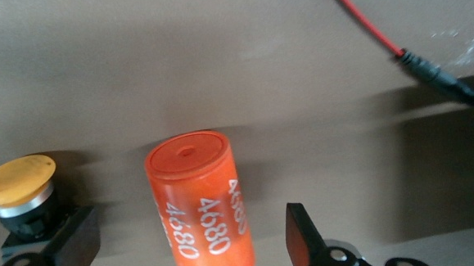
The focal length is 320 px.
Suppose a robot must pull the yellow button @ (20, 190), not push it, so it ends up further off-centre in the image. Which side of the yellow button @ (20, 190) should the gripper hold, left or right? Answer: Left.
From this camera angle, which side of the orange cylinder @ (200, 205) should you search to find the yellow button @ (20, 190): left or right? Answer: Left.
